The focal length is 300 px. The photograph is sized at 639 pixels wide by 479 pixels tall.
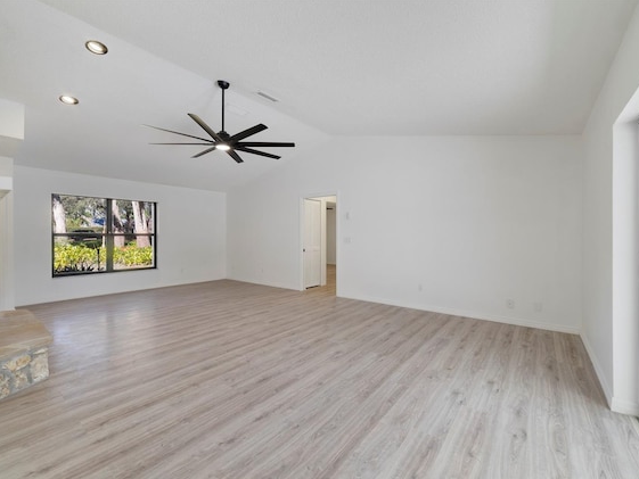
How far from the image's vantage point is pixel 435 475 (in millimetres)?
1602

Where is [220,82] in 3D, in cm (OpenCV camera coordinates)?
(-116, -184, 352)

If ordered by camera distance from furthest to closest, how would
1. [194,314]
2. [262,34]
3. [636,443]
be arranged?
[194,314], [262,34], [636,443]

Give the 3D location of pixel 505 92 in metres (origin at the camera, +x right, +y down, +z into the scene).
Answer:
(1.80, -1.42, 2.84)

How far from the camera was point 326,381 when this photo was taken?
2.62m

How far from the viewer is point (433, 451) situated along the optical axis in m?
1.78

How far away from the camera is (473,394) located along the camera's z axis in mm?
2404

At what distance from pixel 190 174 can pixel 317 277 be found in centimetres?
371

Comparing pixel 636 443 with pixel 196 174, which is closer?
pixel 636 443

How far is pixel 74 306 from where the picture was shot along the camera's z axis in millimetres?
5358

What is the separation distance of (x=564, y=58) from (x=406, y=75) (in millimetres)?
1193

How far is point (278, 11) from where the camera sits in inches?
84.0

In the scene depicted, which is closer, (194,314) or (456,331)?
(456,331)

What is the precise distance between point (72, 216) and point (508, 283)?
795 centimetres

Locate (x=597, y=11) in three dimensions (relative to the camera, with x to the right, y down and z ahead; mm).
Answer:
(1634, -1338, 1705)

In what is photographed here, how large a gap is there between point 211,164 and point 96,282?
11.2 ft

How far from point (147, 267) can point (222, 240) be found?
2008 mm

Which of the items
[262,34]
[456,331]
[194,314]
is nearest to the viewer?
[262,34]

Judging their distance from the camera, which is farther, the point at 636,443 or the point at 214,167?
the point at 214,167

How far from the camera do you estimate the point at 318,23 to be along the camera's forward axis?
2.20 metres

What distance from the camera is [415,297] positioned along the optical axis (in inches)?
199

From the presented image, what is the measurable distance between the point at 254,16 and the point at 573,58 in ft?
7.82

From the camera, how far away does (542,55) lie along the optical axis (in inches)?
84.7
